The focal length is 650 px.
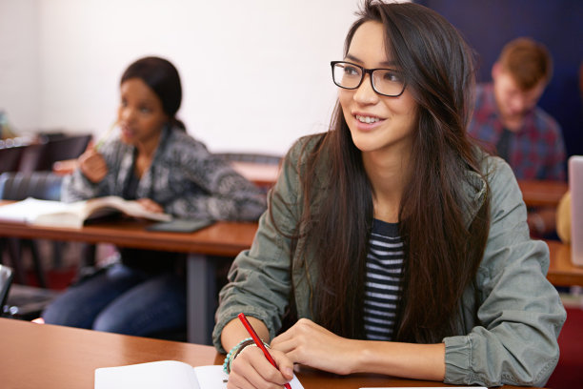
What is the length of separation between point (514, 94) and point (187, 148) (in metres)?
2.10

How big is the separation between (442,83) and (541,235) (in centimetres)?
240

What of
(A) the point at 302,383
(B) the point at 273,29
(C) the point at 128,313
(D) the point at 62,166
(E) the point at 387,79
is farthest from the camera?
(B) the point at 273,29

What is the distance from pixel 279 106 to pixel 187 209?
10.8 feet

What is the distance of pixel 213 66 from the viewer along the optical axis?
224 inches

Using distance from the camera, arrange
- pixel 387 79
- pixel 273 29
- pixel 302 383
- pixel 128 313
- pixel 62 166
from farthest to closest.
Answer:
pixel 273 29, pixel 62 166, pixel 128 313, pixel 387 79, pixel 302 383

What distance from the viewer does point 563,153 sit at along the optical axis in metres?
3.92

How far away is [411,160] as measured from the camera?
1.39 meters

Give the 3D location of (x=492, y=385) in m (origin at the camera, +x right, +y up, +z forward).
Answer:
(0.34, -0.33, 1.12)

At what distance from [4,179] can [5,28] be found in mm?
3415

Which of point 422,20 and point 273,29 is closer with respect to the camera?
point 422,20

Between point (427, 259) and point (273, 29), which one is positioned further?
point (273, 29)

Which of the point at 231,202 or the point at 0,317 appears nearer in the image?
the point at 0,317

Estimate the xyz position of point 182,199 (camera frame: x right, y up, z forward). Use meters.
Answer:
(-0.41, -0.02, 2.43)

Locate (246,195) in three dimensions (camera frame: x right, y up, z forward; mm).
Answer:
(-159, -5, 2299)

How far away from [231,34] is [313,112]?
0.98 m

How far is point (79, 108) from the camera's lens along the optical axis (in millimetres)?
6191

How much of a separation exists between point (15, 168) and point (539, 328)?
143 inches

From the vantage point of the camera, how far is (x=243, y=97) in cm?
566

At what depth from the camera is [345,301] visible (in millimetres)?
1382

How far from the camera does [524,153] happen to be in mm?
3850

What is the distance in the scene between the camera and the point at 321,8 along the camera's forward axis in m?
5.31

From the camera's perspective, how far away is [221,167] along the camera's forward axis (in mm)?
2402
